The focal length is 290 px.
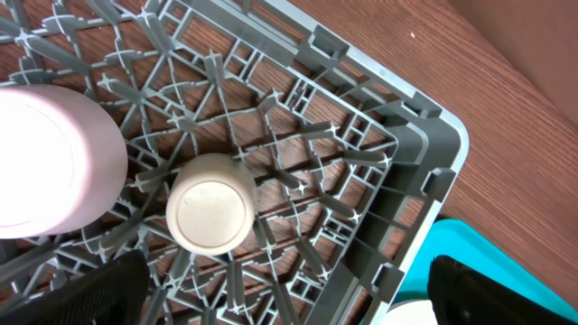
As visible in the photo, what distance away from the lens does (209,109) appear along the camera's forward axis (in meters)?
0.289

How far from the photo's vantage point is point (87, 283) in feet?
0.227

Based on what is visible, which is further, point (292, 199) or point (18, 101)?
point (292, 199)

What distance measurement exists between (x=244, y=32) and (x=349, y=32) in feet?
0.411

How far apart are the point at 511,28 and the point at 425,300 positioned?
0.330 meters

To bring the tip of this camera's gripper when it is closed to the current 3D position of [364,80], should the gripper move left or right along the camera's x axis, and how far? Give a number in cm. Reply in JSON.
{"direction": "right", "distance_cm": 6.4}

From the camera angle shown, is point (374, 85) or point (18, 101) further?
point (374, 85)

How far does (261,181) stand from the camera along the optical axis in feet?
1.005

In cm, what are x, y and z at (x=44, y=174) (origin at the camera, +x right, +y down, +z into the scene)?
(-15.8, 0.7, 18.6)

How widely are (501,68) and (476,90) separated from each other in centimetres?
4.9

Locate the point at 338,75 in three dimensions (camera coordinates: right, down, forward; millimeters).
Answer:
(43, -78, 260)

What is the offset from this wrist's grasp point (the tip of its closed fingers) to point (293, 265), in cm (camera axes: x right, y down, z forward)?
(0.5, 7.7, 22.0)

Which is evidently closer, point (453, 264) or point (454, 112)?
point (453, 264)

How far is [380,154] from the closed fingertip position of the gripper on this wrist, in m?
0.172

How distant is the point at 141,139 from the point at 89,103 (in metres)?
0.057

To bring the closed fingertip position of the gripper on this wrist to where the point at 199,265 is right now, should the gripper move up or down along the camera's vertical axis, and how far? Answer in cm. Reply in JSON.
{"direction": "down", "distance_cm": 6.9}

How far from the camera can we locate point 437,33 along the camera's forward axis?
34.9cm

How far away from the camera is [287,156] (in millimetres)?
312

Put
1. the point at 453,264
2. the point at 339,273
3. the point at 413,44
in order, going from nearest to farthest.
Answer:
the point at 453,264 < the point at 339,273 < the point at 413,44

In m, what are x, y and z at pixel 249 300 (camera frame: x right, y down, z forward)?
(-0.042, 0.142, 0.302)

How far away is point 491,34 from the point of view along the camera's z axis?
354 millimetres

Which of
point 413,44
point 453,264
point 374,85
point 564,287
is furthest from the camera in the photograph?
point 564,287

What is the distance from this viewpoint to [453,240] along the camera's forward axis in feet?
1.205

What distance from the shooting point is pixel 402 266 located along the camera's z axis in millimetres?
241

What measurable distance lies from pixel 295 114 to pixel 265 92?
39 millimetres

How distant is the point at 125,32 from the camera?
27.0 centimetres

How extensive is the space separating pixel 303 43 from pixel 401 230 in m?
0.185
